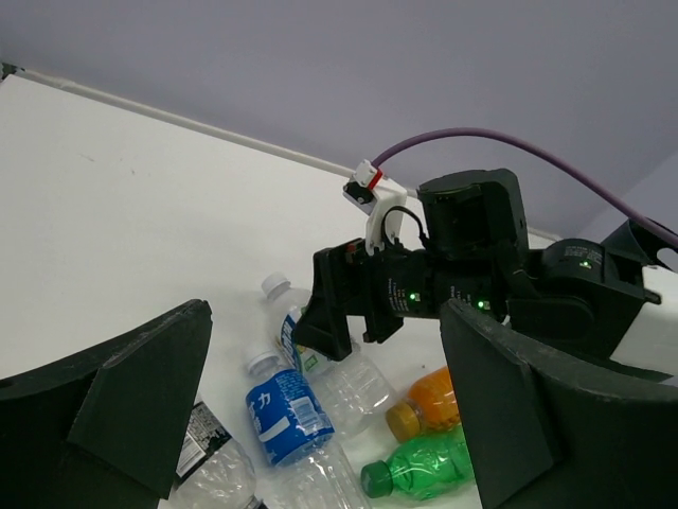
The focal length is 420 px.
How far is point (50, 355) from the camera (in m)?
0.362
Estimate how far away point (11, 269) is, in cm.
39.5
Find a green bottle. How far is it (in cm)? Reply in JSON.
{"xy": [429, 466], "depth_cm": 41.3}
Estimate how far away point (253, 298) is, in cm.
49.8
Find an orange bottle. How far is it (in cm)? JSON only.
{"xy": [427, 408], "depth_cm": 45.4}
